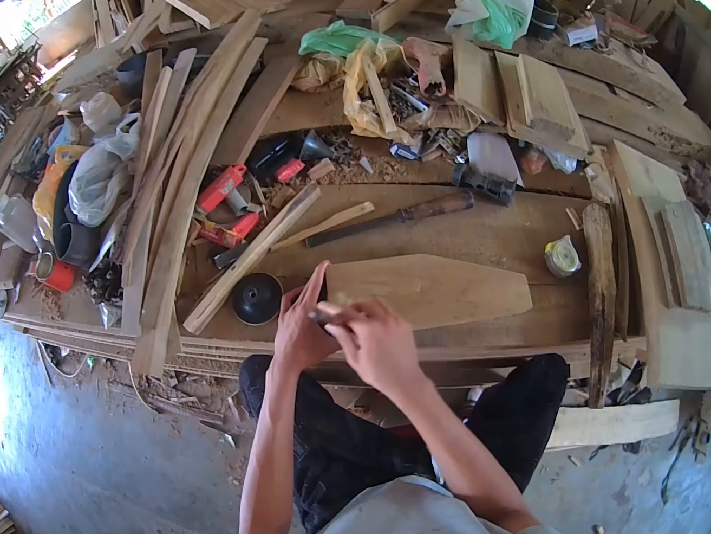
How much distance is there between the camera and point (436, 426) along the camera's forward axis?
371 millimetres

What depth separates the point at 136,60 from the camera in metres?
0.793

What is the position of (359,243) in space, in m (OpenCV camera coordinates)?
(0.007, -0.041, 0.576)

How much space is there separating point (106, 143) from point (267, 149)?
1.231ft

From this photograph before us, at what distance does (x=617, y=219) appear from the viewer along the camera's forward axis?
57.0cm

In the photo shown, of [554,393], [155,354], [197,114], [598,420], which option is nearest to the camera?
[155,354]

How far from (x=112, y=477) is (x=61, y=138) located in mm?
1356

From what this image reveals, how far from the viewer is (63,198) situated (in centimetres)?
54.1

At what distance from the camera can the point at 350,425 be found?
0.537 meters

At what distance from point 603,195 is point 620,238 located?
0.996 feet

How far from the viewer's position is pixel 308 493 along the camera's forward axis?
469mm

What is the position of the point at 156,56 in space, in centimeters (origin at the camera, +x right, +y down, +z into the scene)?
(-51.0, -56.7, 63.4)

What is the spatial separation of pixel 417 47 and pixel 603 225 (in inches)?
20.27

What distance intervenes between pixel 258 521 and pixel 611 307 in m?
0.650

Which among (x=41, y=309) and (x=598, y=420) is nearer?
(x=41, y=309)

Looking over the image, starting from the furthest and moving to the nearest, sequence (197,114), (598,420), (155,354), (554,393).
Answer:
(598,420)
(197,114)
(554,393)
(155,354)

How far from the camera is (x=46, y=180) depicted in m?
0.530

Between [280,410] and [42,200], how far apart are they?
736 millimetres

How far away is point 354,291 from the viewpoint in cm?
50.7

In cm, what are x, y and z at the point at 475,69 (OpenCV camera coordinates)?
(26.3, -42.7, 59.8)

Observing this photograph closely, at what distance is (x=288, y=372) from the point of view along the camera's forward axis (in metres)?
0.450

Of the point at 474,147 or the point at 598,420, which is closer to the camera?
the point at 474,147
